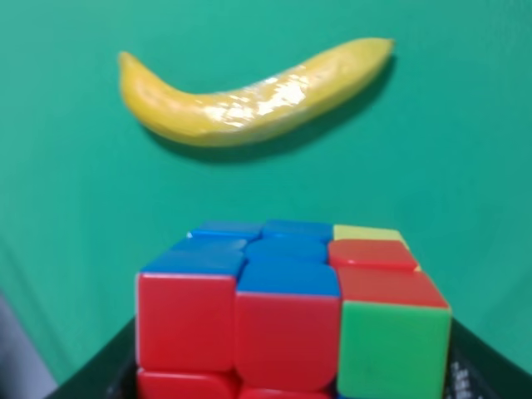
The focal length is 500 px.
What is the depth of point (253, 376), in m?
0.093
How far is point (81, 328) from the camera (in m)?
0.345
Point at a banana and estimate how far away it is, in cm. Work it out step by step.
Pixel: (264, 110)
Endpoints: (124, 102), (363, 88)
Apparent size = sqrt((363 - 124)**2 + (102 - 88)**2) = 239 px
Actual size ~ 14.3 cm
Depth = focal length * actual size / apparent size = 500 * 14.3 / 239 = 29.9 cm
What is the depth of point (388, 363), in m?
0.089
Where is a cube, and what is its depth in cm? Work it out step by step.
Pixel: (396, 315)
Endpoints: (341, 333), (449, 333)
Apparent size = 449 - 341 = 108 px
Actual size ~ 1.8 cm
Depth = focal length * actual size / apparent size = 500 * 1.8 / 108 = 8.3 cm
